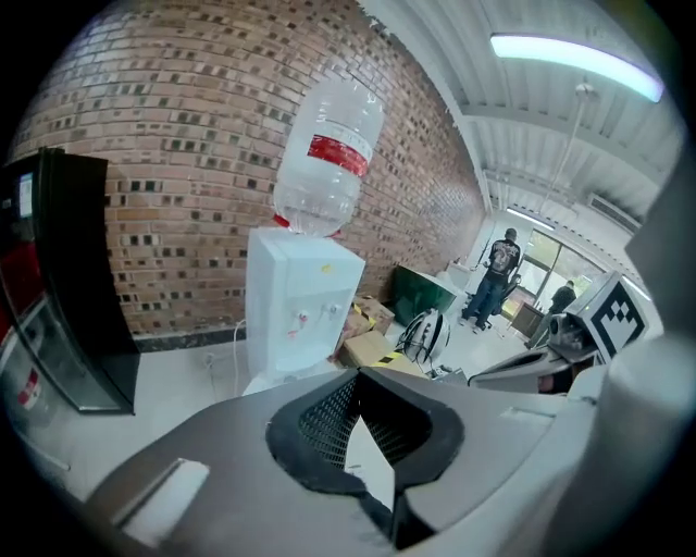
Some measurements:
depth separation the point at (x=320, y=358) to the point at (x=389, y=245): 92 cm.
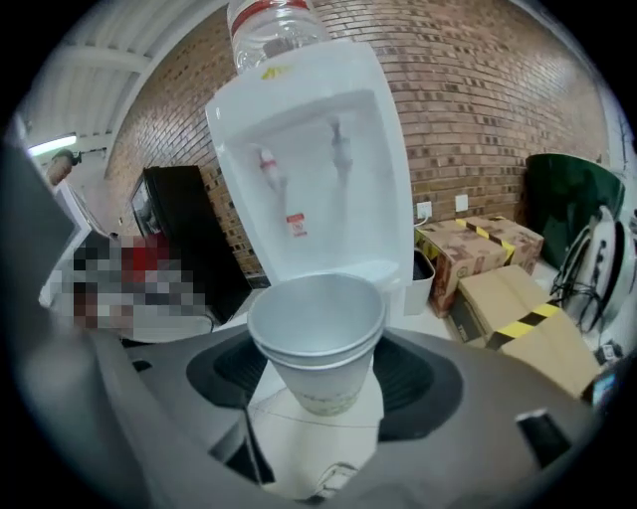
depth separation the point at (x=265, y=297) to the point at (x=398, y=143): 8 cm.
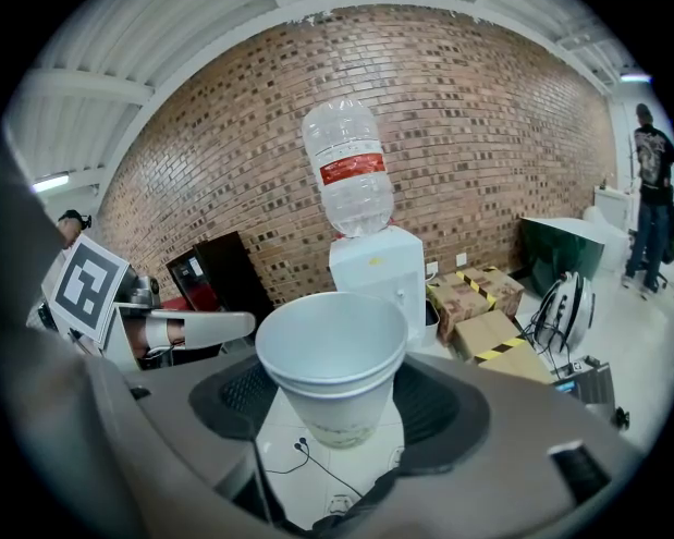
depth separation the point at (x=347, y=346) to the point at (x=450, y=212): 81 cm.
